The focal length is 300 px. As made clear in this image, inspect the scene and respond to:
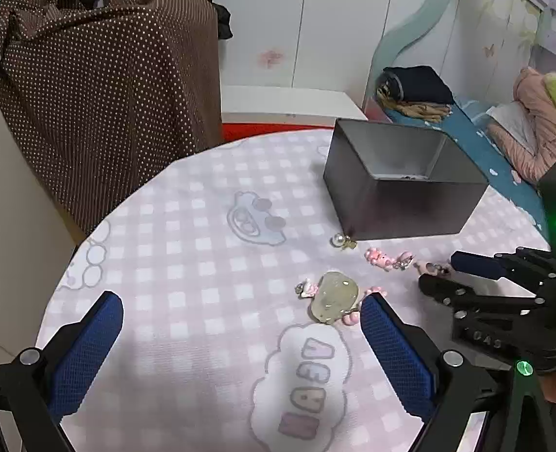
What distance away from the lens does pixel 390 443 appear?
0.142 meters

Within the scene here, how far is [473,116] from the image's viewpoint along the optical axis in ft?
4.139

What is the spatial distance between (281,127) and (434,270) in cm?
96.8

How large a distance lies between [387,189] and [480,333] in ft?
0.408

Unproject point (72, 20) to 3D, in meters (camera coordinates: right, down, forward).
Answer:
(-0.397, -0.409, 0.379)

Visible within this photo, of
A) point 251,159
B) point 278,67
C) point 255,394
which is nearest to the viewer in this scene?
point 255,394

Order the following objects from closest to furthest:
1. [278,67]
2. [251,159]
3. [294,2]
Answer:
[251,159]
[294,2]
[278,67]

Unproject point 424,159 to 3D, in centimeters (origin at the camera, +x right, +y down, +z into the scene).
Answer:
(17.6, -7.5, 31.8)

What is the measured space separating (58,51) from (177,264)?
58.2cm

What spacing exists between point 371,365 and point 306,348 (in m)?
0.047

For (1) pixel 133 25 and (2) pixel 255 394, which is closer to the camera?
(2) pixel 255 394

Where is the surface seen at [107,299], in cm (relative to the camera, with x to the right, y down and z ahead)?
(-6.2, 2.8, 9.5)

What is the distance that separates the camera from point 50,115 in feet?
1.698

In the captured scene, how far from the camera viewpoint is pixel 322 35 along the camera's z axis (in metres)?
1.127

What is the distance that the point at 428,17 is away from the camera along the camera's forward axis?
1031 mm

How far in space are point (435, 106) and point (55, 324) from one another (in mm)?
1435

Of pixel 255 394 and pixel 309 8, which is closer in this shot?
pixel 255 394

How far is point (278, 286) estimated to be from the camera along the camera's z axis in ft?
0.714

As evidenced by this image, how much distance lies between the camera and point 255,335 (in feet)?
0.619

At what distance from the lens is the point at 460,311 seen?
171 mm

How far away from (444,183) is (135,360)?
10.40 inches

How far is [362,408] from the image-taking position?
15.9 centimetres

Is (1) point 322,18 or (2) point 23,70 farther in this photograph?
(1) point 322,18
